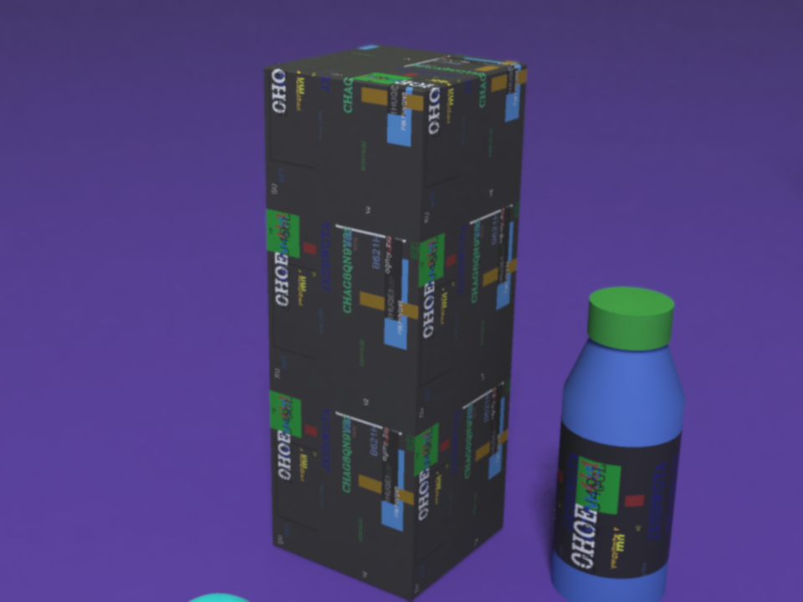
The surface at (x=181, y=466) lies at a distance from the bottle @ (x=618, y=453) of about 21.9 cm.
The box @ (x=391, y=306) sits 44.6 cm from the camera.
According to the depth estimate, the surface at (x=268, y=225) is 46.9 cm from the camera.
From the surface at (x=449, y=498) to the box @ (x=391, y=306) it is 8.7 cm.
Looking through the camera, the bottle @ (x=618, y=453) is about 45.3 cm away.
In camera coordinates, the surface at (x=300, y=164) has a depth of 45.2 cm.
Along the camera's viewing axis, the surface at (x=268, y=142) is 45.8 cm out.
